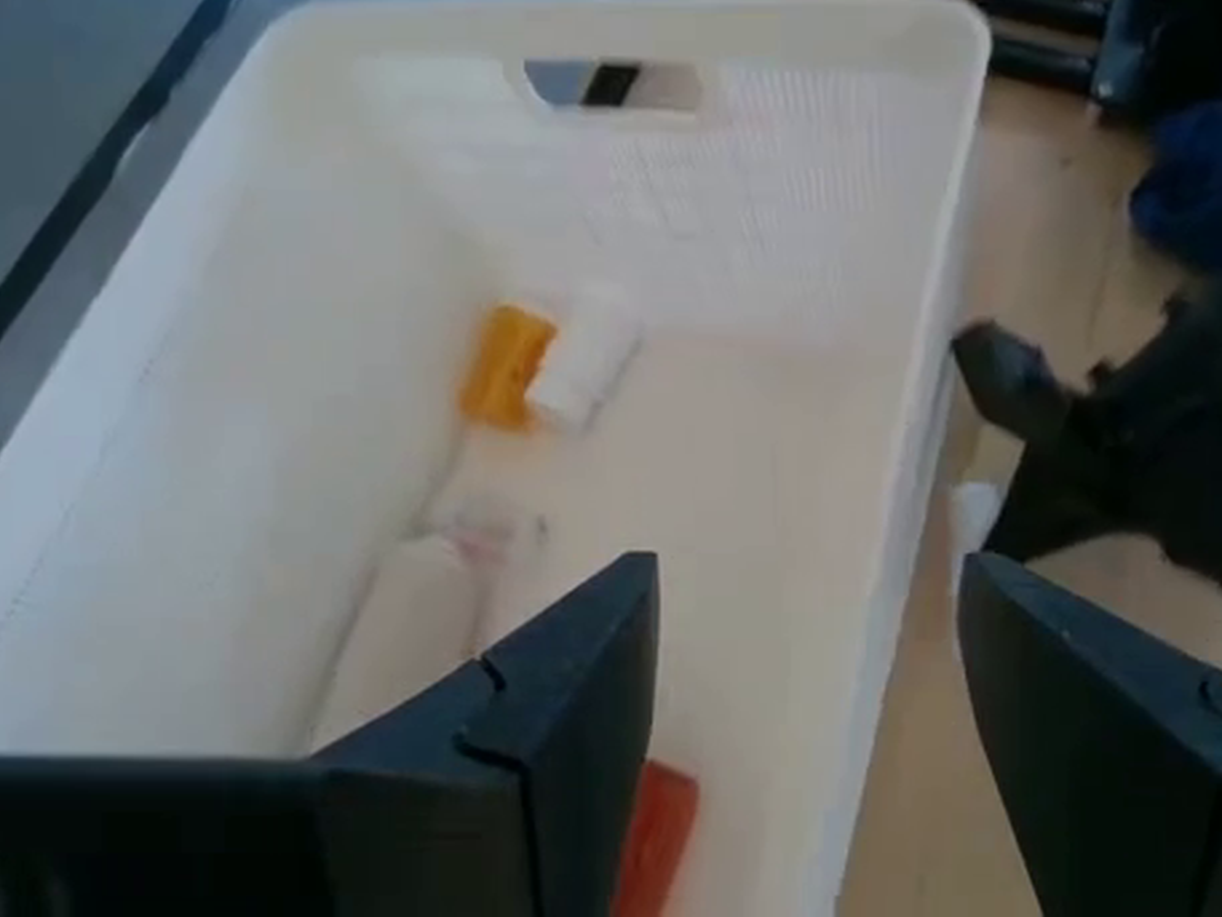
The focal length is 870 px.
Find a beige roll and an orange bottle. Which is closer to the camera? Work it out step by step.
Beige roll: at (410, 621), depth ≈ 42.3 cm
Orange bottle: at (504, 364), depth ≈ 48.9 cm
Compare the depths: 42.3 < 48.9
Answer: beige roll
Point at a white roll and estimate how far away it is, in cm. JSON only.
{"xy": [594, 356], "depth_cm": 48.5}
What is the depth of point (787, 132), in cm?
35.2
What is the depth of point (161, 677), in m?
0.316
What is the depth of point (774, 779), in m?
0.429
